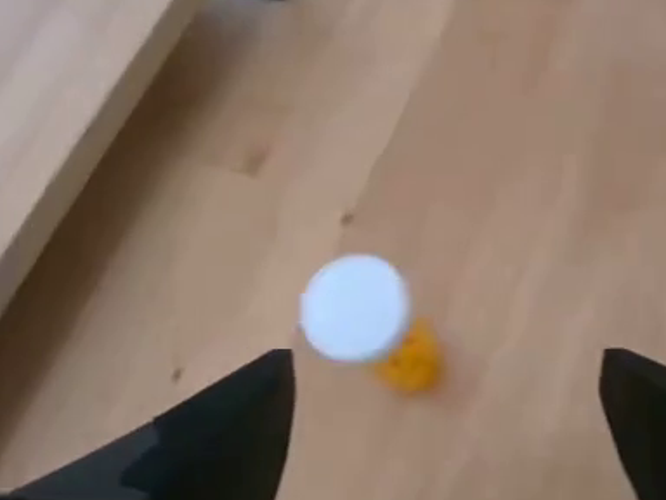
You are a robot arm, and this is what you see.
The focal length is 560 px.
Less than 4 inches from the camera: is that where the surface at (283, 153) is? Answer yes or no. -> no
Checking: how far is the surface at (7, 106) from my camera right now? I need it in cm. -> 23.1 centimetres
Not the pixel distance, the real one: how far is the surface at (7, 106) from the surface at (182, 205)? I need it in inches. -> 2.9 inches
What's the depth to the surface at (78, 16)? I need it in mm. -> 239 millimetres
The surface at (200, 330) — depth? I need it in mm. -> 216 millimetres
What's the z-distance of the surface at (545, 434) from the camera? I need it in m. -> 0.161 metres
